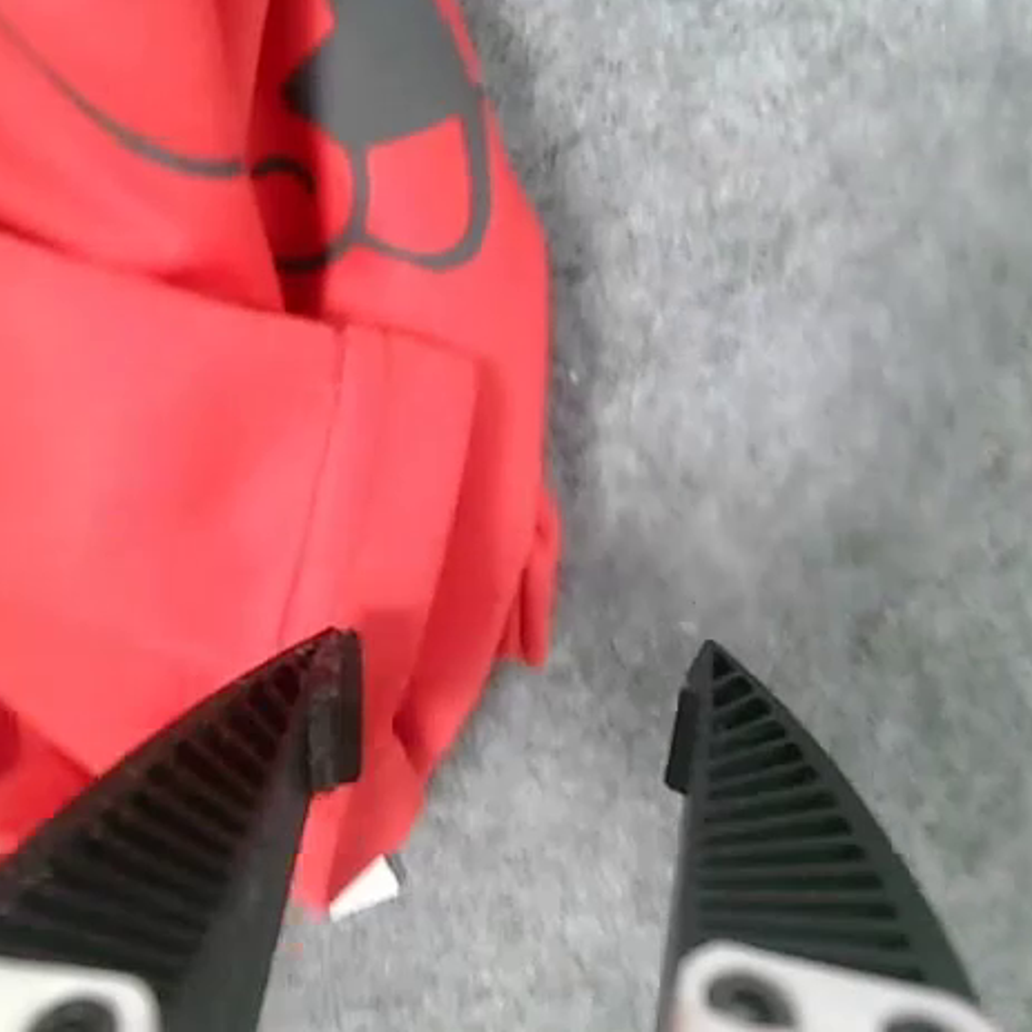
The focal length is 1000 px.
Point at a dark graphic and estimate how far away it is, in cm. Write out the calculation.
Location: (388, 74)
Opposite edges: (302, 117), (484, 117)
Span in pixels = 484 - 302 = 182 px
Actual span: about 2.5 cm
Depth = focal length * actual span / span in pixels = 1000 * 2.5 / 182 = 13.7 cm
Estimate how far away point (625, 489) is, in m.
0.172
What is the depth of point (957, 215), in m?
0.165
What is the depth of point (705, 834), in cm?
9.3
